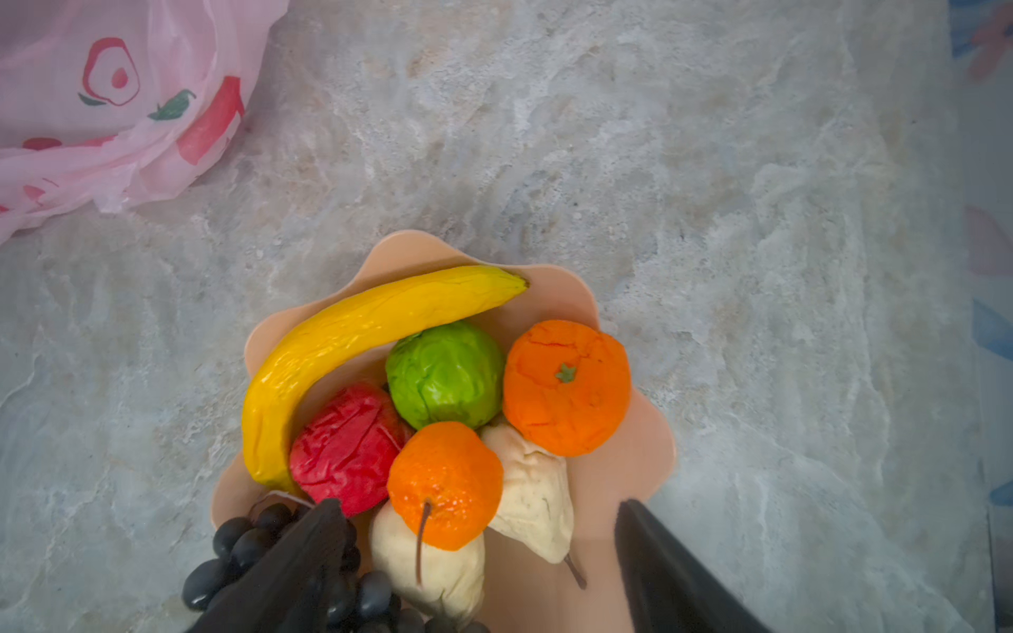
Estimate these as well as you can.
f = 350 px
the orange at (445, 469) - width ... 5.1 cm
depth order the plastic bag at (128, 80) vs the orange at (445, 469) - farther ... the plastic bag
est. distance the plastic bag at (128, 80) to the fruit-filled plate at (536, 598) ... 45.8 cm
